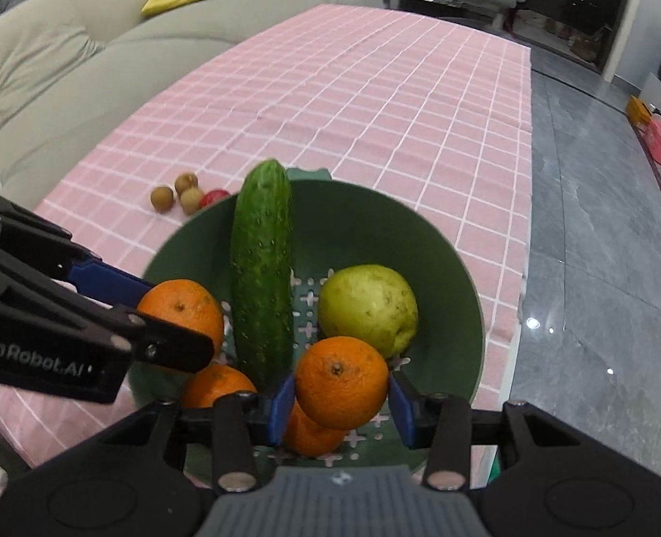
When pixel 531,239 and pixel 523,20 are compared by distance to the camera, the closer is pixel 531,239.
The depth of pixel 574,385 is 61.1 cm.
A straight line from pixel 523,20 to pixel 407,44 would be 334.0 cm long.
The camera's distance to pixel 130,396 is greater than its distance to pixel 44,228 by 9.3 cm.
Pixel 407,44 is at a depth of 61.2 cm.
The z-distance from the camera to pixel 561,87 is 152.8 cm.
